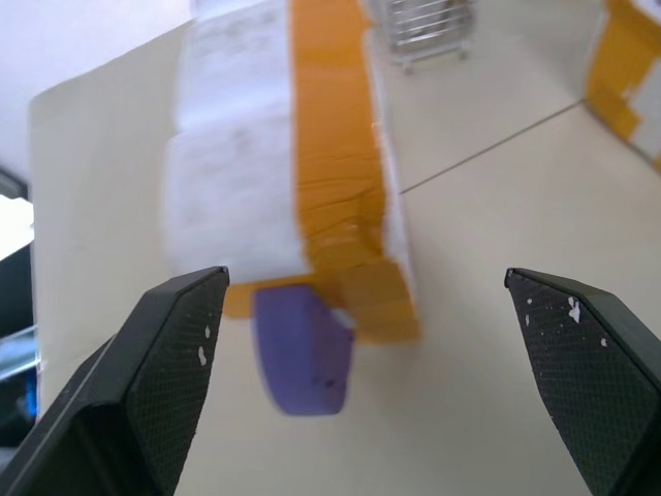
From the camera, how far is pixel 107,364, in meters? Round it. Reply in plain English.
Around 0.06 m.

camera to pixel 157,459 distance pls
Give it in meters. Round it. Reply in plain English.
Close to 0.06 m.

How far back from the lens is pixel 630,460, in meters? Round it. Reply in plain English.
0.06 m.

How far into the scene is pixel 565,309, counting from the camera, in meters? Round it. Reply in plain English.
0.08 m or so.

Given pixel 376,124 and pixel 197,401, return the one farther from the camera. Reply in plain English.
Pixel 376,124, I'd say.

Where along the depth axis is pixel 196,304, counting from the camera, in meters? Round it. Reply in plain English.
I'd estimate 0.08 m.

